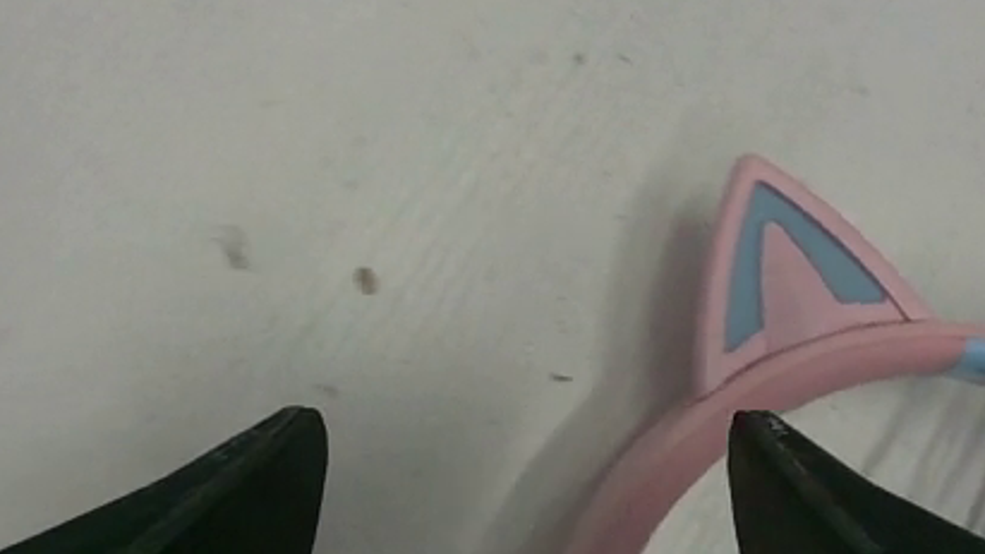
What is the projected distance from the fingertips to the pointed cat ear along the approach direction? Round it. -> around 5 cm
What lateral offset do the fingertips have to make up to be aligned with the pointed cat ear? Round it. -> right by 6 cm
